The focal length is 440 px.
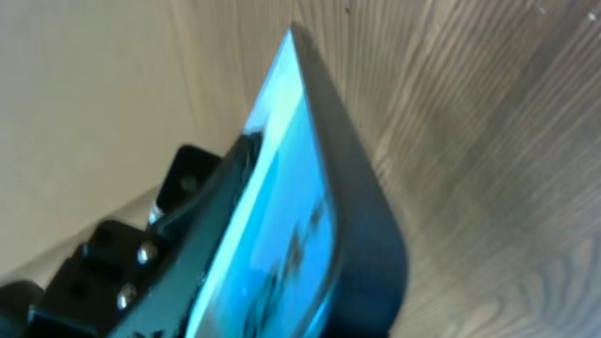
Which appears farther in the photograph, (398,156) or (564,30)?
(398,156)

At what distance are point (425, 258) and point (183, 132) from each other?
529 millimetres

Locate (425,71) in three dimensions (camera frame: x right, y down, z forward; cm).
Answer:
(8.6, -6.7, 31.8)

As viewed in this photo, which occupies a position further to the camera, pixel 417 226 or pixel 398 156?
pixel 417 226

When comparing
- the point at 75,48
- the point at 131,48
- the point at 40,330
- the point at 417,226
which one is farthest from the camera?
the point at 131,48

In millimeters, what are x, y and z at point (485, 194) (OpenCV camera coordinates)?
(136, 19, 335)

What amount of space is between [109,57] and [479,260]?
0.53m

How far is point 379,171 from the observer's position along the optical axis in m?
0.43

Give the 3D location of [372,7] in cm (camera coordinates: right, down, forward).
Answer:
(5.0, -11.4, 32.4)

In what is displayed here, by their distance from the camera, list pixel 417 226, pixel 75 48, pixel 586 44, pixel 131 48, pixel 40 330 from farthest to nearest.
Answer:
pixel 131 48 → pixel 75 48 → pixel 417 226 → pixel 586 44 → pixel 40 330

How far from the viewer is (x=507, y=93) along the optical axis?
0.910 feet

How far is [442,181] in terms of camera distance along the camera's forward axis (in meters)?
0.37

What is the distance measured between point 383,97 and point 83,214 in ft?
2.08

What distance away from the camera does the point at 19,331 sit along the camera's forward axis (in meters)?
0.19

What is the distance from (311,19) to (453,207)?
197 millimetres

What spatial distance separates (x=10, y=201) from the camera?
25.31 inches

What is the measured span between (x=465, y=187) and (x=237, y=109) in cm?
35.9

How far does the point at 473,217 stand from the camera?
0.36 meters

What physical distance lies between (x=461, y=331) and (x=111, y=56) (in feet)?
1.83

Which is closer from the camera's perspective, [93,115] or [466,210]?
[466,210]

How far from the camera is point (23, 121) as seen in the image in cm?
57.5

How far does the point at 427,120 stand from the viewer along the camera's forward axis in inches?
13.49

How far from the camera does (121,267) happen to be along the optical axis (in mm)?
161
